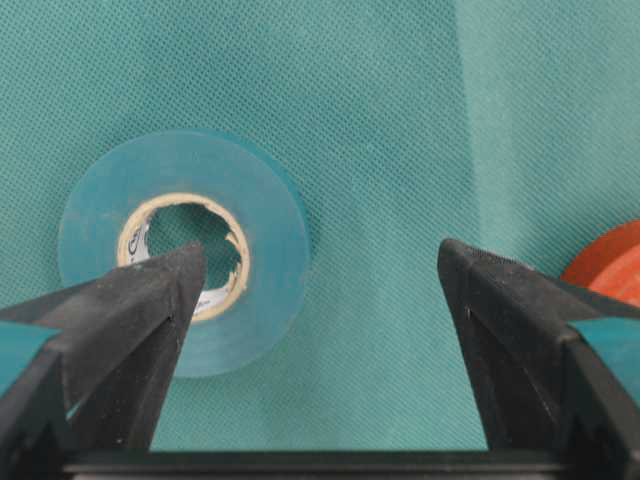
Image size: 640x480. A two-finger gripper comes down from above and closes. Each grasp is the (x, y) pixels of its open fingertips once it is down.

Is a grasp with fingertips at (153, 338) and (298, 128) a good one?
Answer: Yes

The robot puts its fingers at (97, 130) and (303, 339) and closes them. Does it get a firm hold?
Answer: Yes

